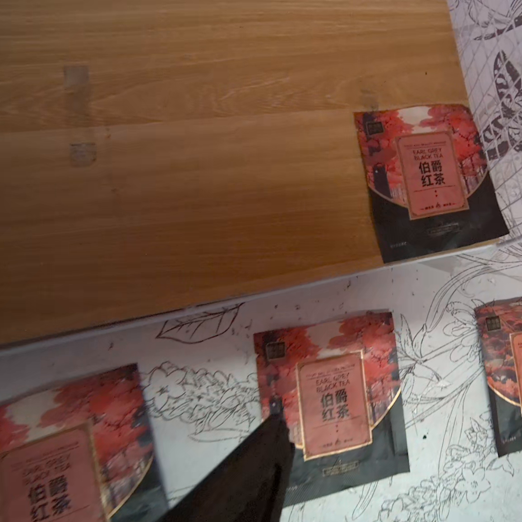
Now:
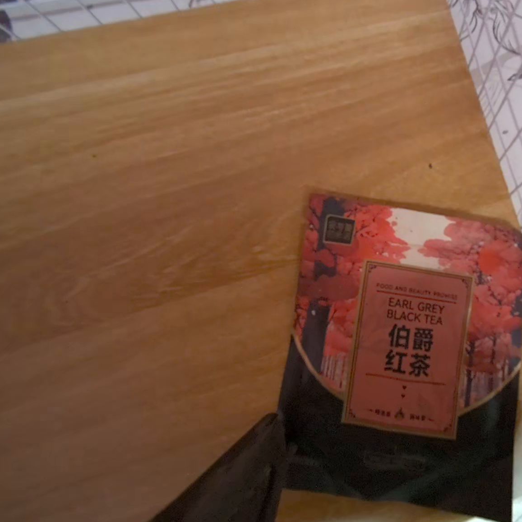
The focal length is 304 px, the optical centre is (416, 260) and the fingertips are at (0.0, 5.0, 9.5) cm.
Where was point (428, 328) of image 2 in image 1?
[437, 160]
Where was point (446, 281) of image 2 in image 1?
[438, 136]
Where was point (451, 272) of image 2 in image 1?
[438, 131]
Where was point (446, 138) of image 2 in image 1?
[436, 60]
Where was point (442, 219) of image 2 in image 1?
[425, 108]
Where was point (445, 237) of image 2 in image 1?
[429, 116]
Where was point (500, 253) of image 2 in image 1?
[459, 116]
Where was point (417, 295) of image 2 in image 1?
[426, 146]
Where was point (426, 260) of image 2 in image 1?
[424, 129]
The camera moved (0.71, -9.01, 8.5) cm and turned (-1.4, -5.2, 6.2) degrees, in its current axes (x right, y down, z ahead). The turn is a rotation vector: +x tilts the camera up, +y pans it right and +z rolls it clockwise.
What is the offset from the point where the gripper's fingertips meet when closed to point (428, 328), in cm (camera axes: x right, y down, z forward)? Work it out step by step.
Match in image 1: (437, 160)
Lens distortion: small, but non-square pixels can throw off triangulation
Depth by eye ≈ 10.0 cm
Right of the camera = (x − centre x) × depth / focal length = (428 − 416) × 10.0 / 304 = 0.4 cm
Down from the camera = (y − centre y) × depth / focal length = (328 − 260) × 10.0 / 304 = 2.2 cm
From the fingertips = (right, down, depth) − fingertips = (0.4, 2.2, 10.0) − (0.0, 5.0, 9.5) = (0.4, -2.8, 0.5) cm
Between the fingers? no
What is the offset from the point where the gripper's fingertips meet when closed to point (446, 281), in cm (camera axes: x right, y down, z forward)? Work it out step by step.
Match in image 1: (438, 136)
Lens distortion: small, but non-square pixels can throw off triangulation
Depth by eye ≈ 10.3 cm
Right of the camera = (x − centre x) × depth / focal length = (446 − 416) × 10.3 / 304 = 1.0 cm
Down from the camera = (y − centre y) × depth / focal length = (281 − 260) × 10.3 / 304 = 0.7 cm
From the fingertips = (right, down, depth) − fingertips = (1.0, 0.7, 10.3) − (0.0, 5.0, 9.5) = (1.0, -4.3, 0.8) cm
Between the fingers? no
